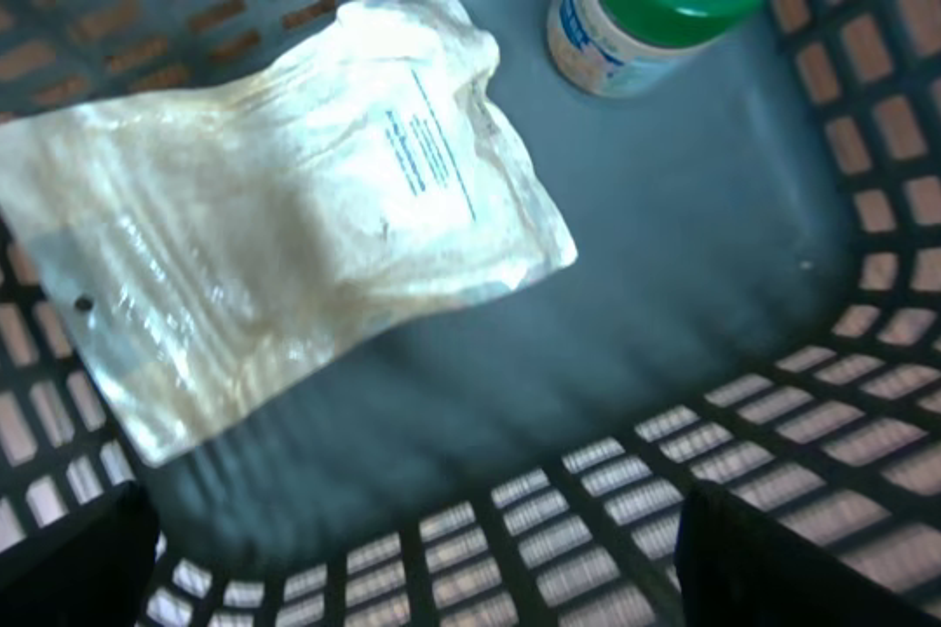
The gripper should point straight at the crinkled wrapping. How far must it move in each in-plane direction?
1. 0.041 m to the left and 0.005 m up
2. 0.041 m to the right and 0.005 m up
1
Depth reading at the crinkled wrapping?
1. 0.152 m
2. 0.249 m
2
